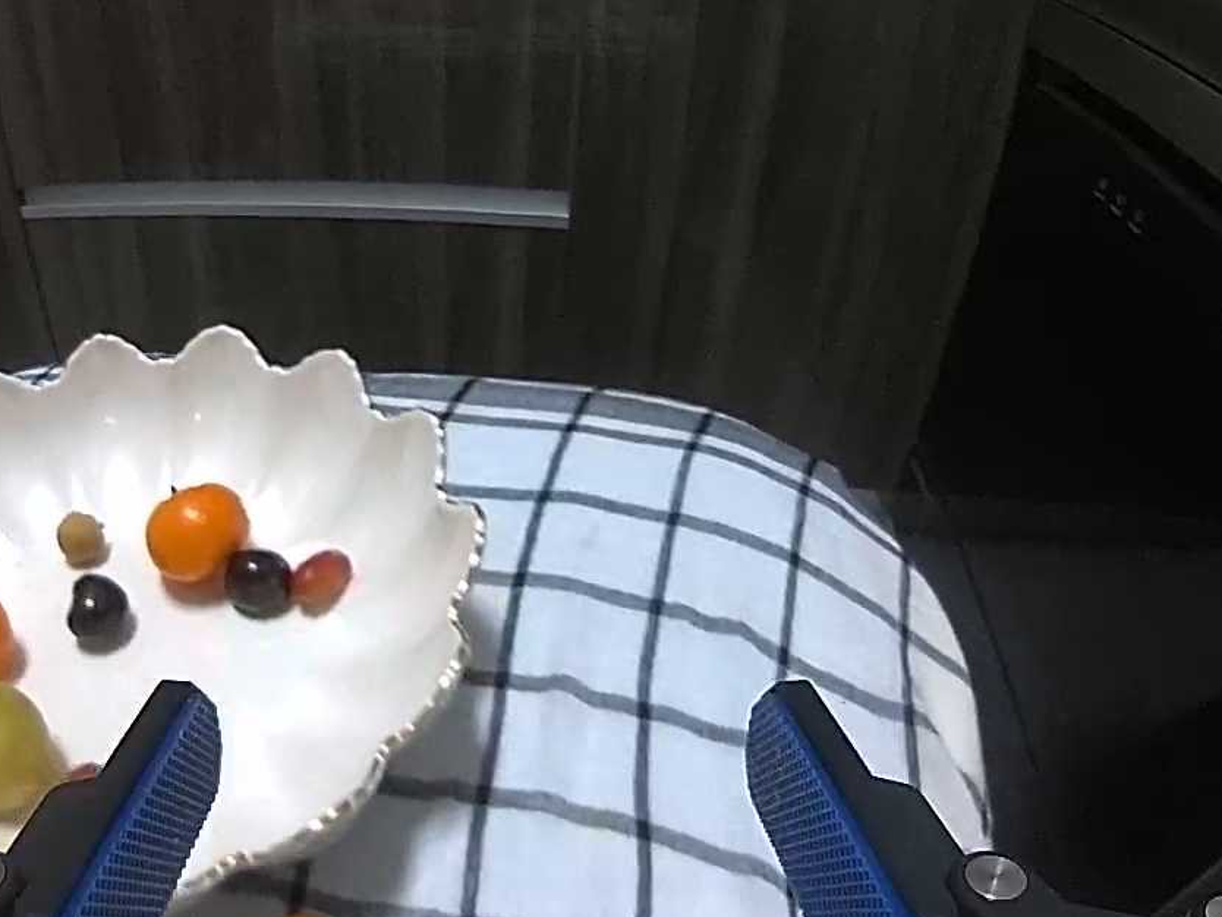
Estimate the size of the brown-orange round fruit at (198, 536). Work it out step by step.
Physical size ≈ 3.8 cm
Edge pixels: (183, 490), (212, 577)
Apparent size = √((212 − 183)² + (577 − 490)²) = 92 px
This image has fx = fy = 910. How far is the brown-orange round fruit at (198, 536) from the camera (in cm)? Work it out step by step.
Distance from the camera = focal length × physical size ÷ apparent size = 910 × 3.8 ÷ 92 = 37.6 cm
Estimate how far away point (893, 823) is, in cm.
8.3
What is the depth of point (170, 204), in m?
0.858
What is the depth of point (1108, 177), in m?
0.528
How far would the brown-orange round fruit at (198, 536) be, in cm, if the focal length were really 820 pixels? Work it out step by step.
Distance from the camera = focal length × physical size ÷ apparent size = 820 × 3.8 ÷ 92 = 33.9 cm
